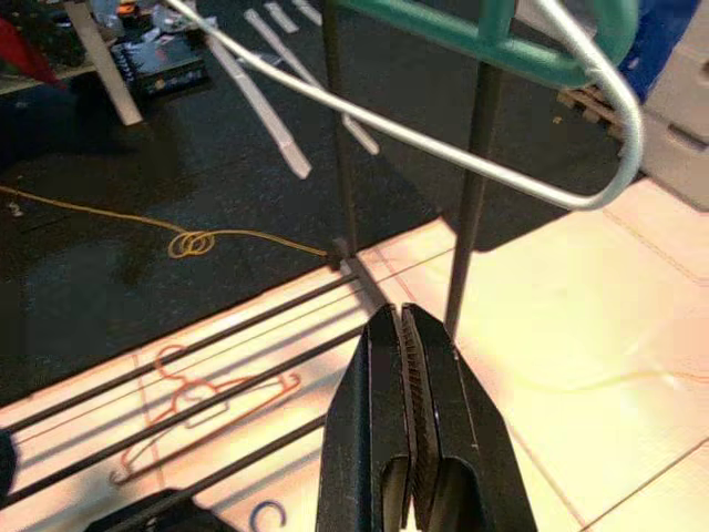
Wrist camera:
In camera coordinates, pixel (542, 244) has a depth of 95.8 centimeters.
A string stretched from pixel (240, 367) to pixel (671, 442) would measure 71.6 centimeters.
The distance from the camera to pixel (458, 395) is 7.8 centimeters.
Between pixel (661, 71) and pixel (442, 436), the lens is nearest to pixel (442, 436).
